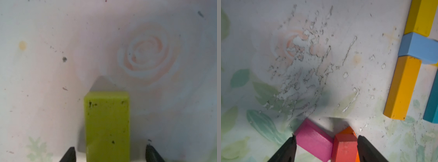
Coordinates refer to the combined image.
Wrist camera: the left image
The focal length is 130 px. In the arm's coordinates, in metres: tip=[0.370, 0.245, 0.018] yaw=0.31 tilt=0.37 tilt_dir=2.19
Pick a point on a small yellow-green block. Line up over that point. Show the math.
Small yellow-green block: pixel (106, 118)
Going straight down, the gripper lands at: (106, 150)
Gap right in the picture: about 0.001 m
Gap up in the picture: about 0.027 m
Picture right, in the arm's axes = (cos(yaw), sin(yaw)) = (cos(0.31), sin(0.31)) = (0.952, 0.305)
Picture up, in the arm's axes = (-sin(yaw), cos(yaw)) = (-0.305, 0.952)
Move = gap right * picture right + gap up * picture up = 0.001 * (0.952, 0.305) + 0.027 * (-0.305, 0.952) = (-0.007, 0.026) m
New position = tip + move = (0.370, 0.245) + (-0.007, 0.026) = (0.363, 0.271) m
Length of the move = sqrt((-0.007)^2 + 0.026^2) = 0.027 m
Lined up before moving (within 0.02 m)? 0.027 >= 0.02, so no
